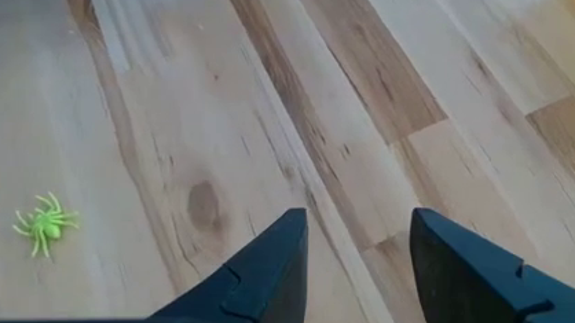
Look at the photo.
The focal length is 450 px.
### Between pixel (501, 241) and pixel (260, 143), what's the distance (mm)? Digits only.
145

### is pixel (132, 190) closer than 130 millimeters to the camera
Reply YES or NO.
NO

### Less than 50 millimeters from the camera: is that where pixel (467, 289) is? Reply YES or NO.
NO

### If you measured straight from pixel (495, 128) to pixel (132, 190) with a ruler, what would you get (mm)? Digits only.
215

### depth of pixel (495, 128)
Report lengths in mm. Digits only.
261

### What's the z-distance of pixel (260, 143) from the camera (mm)? Digits only.
265

### What's the depth to pixel (556, 158) (mm)? Digits only.
251

### Depth-wise, pixel (501, 241) or pixel (340, 30): which comes first?
pixel (501, 241)

